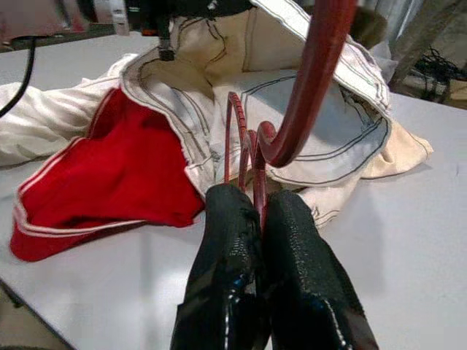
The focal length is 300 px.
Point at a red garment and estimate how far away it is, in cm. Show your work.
Pixel: (119, 176)
Endpoints: (20, 187), (181, 150)
Size in the image = √((181 - 20)² + (187 - 150)²) = 165 px
Physical size ≈ 15.3 cm
Depth = focal length · physical size / size in the image = 300 · 15.3 / 165 = 27.8 cm
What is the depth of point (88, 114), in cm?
37.8
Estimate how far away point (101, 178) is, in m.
0.270
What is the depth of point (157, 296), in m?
0.218
